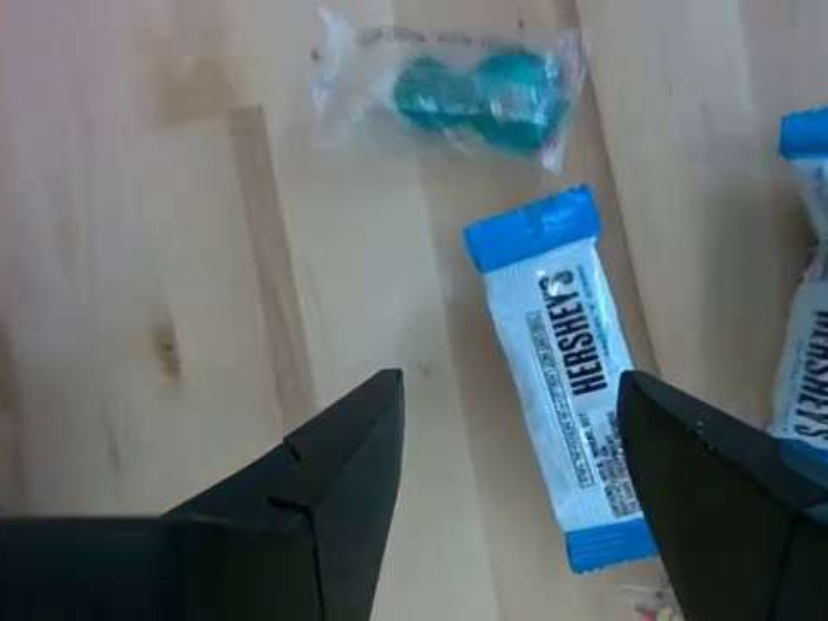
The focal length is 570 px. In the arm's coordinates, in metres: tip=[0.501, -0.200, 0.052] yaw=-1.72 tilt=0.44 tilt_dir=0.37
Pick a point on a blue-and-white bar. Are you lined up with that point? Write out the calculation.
Blue-and-white bar: pixel (561, 375)
Spot straight below the gripper: (544, 383)
Offset right in the picture ≈ 0.005 m
Offset up in the picture ≈ 0.002 m
Picture right, in the arm's axes = (cos(yaw), sin(yaw)) = (cos(-1.72), sin(-1.72)) = (-0.149, -0.989)
Picture up, in the arm's axes = (-sin(yaw), cos(yaw)) = (0.989, -0.149)
Move = offset right × picture right + offset up × picture up = 0.005 × (-0.149, -0.989) + 0.002 × (0.989, -0.149) = (0.001, -0.005) m
Target = tip + move = (0.501, -0.200) + (0.001, -0.005) = (0.502, -0.205) m
Distance to move = √(0.001² + (-0.005)²) = 0.005 m
Lined up (within 0.02 m)? 0.005 < 0.02, so yes
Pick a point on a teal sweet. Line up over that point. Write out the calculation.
Teal sweet: pixel (475, 99)
Spot straight below the gripper: (544, 383)
Offset right in the picture ≈ -0.018 m
Offset up in the picture ≈ 0.073 m
Picture right, in the arm's axes = (cos(yaw), sin(yaw)) = (cos(-1.72), sin(-1.72)) = (-0.149, -0.989)
Picture up, in the arm's axes = (-sin(yaw), cos(yaw)) = (0.989, -0.149)
Move = offset right × picture right + offset up × picture up = -0.018 × (-0.149, -0.989) + 0.073 × (0.989, -0.149) = (0.075, 0.007) m
Target = tip + move = (0.501, -0.200) + (0.075, 0.007) = (0.576, -0.193) m
Distance to move = √(0.075² + 0.007²) = 0.075 m
Lined up before the move (within 0.02 m)? 0.075 ≥ 0.02, so no
